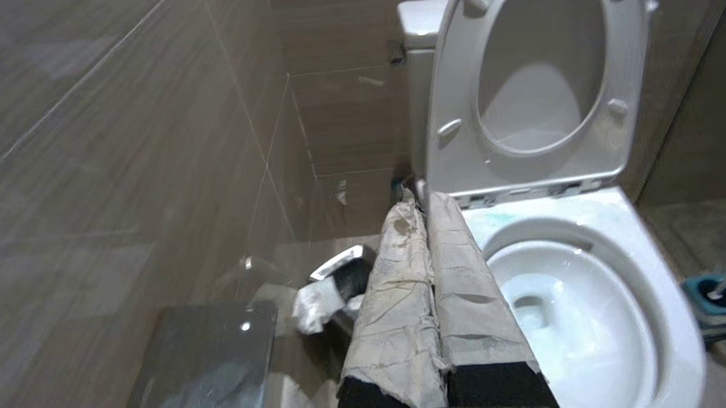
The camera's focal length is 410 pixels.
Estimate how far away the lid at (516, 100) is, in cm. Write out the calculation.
Actual size ≈ 37.5 cm
Endpoints: (431, 100), (638, 100)
Size in the image = 638 − 431 = 207 px
Distance = focal length × actual size ÷ size in the image = 410 × 37.5 ÷ 207 = 74.3 cm
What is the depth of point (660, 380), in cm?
60.6
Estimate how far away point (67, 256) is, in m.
0.273
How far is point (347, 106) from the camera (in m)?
1.057
